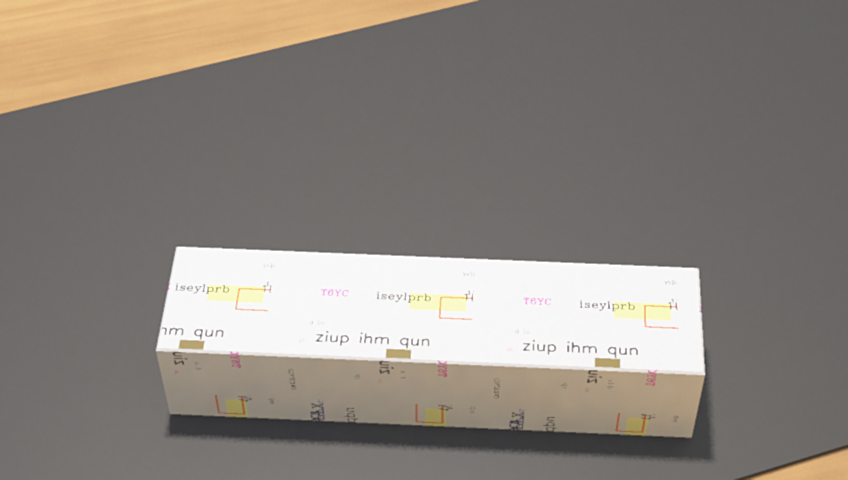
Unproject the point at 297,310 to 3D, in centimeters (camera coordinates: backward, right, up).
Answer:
(-58.2, -4.4, -2.4)

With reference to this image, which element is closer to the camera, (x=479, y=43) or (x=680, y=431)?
(x=680, y=431)

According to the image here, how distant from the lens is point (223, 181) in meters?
0.674

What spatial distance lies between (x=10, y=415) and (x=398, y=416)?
0.140 metres

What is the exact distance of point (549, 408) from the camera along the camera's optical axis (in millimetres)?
585

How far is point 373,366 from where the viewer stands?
572 mm

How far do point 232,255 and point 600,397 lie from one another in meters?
0.140

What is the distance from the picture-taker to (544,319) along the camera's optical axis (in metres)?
0.578

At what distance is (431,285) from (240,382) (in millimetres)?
75

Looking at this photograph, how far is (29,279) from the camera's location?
64.2 cm

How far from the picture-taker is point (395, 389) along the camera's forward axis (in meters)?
0.581

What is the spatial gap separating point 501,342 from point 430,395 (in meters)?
0.033

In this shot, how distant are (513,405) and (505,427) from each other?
1.4cm

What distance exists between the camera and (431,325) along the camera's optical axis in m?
0.577

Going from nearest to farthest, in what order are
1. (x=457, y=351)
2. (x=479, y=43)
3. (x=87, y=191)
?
(x=457, y=351) < (x=87, y=191) < (x=479, y=43)

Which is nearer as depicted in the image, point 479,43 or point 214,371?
point 214,371

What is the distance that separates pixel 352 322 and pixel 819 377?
174 mm

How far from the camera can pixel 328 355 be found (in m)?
0.569

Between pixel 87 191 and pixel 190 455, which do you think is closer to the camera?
pixel 190 455

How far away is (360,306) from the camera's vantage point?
22.93 inches

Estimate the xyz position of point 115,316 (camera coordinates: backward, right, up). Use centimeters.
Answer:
(-63.1, -11.6, -2.9)

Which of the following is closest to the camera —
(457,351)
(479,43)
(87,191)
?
(457,351)

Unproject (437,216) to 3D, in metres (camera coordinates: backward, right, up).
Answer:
(-0.661, 0.005, 0.009)
